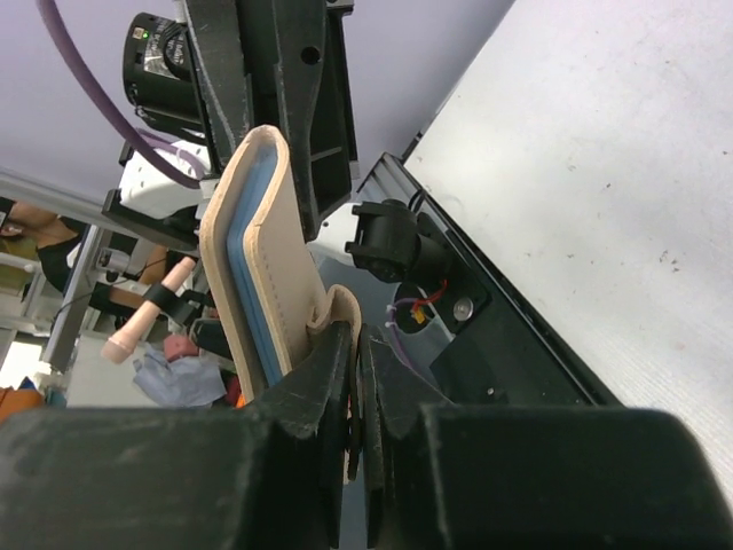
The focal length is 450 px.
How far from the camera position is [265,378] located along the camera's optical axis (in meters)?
0.122

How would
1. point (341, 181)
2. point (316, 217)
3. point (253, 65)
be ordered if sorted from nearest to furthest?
1. point (316, 217)
2. point (253, 65)
3. point (341, 181)

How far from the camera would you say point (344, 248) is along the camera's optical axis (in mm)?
521

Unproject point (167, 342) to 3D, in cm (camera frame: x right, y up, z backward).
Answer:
(-119.6, -41.8, -273.5)

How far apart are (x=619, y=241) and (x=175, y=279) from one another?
0.750 metres

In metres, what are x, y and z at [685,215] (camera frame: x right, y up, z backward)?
(0.284, 0.051, -0.394)

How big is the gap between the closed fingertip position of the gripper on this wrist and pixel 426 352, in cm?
46.5

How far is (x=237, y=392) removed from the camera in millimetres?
2817

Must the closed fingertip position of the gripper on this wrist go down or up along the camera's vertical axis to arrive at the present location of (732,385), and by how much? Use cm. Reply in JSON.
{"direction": "down", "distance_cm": 6.6}

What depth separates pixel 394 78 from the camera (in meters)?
0.741

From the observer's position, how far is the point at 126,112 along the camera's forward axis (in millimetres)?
633

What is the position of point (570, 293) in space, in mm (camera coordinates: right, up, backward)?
(212, -21, -460)

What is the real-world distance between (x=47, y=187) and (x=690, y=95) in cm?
80.5

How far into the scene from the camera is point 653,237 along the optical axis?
0.411 m

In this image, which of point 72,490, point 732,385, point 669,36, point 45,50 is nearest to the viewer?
point 72,490

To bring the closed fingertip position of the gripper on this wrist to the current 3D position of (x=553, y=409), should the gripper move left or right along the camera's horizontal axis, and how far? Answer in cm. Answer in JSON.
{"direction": "right", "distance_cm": 1.8}

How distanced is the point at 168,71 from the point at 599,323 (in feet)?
1.353

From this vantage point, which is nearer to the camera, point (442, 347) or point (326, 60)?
point (326, 60)

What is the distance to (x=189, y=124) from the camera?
0.951 ft

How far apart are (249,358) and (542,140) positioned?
0.527m

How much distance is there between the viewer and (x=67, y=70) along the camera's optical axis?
0.574 metres

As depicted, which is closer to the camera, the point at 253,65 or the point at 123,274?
the point at 253,65

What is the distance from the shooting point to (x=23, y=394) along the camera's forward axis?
2.174m

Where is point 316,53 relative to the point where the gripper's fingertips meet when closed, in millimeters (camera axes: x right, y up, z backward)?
(-16, 108, -32)

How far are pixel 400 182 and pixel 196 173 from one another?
16.93 inches

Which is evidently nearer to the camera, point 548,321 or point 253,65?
point 253,65

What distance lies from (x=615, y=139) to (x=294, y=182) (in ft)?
1.440
